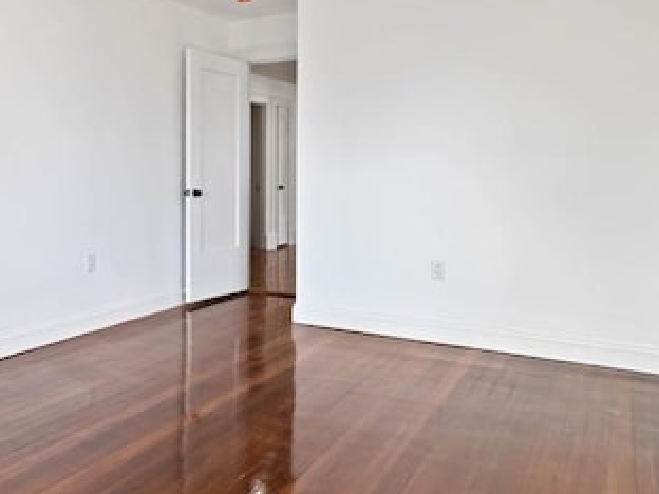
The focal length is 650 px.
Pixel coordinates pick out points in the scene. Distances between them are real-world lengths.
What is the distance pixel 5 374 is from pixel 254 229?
18.8 ft

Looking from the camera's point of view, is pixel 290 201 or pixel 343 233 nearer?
pixel 343 233

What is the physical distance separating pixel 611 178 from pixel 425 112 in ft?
3.60

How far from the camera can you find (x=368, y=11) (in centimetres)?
431

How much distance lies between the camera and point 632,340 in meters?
3.92

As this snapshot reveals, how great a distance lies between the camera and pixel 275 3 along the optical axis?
5.08 m

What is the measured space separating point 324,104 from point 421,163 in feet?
2.57

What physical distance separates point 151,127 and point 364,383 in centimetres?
252

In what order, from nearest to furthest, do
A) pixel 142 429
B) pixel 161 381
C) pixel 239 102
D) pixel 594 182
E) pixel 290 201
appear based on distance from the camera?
1. pixel 142 429
2. pixel 161 381
3. pixel 594 182
4. pixel 239 102
5. pixel 290 201

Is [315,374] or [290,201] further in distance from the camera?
[290,201]

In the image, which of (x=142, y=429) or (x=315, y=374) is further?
(x=315, y=374)

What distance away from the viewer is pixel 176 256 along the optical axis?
16.6 ft

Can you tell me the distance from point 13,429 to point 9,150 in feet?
5.56

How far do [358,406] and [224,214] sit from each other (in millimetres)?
2811

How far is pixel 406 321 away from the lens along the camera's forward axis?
14.4 ft

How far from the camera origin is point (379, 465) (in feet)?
8.16

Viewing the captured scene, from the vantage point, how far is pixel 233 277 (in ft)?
18.6

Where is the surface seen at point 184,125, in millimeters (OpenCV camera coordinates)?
(-1151, -964, 4988)

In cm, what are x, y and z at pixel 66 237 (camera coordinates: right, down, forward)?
(-169, -6, 396)

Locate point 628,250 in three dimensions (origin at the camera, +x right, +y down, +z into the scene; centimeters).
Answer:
(157, 0, 388)

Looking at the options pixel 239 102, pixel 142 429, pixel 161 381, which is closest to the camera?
pixel 142 429

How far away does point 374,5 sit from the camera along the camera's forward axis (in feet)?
14.1

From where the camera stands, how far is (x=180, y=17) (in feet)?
16.3
